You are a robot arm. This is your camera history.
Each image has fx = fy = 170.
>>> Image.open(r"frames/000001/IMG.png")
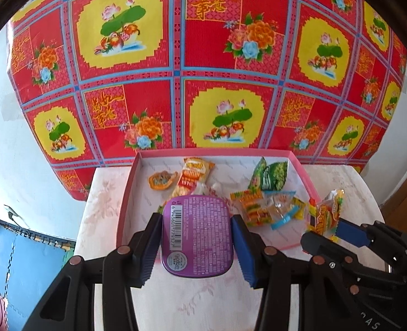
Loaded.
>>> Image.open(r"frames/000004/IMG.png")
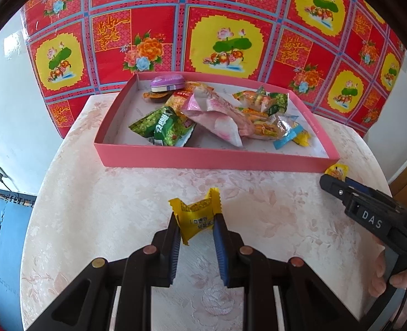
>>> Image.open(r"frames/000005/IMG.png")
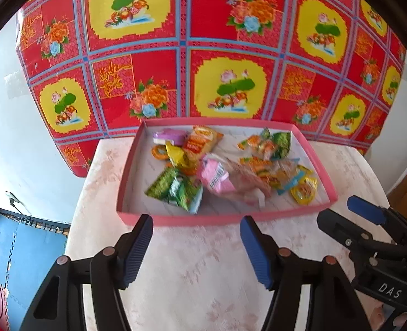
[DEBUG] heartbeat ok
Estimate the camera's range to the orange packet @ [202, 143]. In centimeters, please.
24.2
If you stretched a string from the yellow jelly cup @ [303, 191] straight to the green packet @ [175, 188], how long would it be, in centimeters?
16.9
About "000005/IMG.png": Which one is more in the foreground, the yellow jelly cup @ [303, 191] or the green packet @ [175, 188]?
green packet
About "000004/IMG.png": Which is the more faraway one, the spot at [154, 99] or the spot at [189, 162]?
spot at [154, 99]
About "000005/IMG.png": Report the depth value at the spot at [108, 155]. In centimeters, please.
24.5
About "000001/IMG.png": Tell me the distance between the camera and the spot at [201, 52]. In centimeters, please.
17.7
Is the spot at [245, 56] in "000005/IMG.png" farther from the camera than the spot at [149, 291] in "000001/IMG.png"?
yes
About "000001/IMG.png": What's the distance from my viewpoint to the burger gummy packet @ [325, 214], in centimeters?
11.1
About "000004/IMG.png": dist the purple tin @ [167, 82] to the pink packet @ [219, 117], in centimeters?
10.6
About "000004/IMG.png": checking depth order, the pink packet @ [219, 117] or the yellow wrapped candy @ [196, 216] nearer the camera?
yellow wrapped candy
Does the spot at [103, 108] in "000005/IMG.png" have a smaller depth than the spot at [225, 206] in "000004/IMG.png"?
no
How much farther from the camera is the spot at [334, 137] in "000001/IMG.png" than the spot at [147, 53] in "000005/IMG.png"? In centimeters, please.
9.2
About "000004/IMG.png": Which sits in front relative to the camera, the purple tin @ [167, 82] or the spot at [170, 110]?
spot at [170, 110]
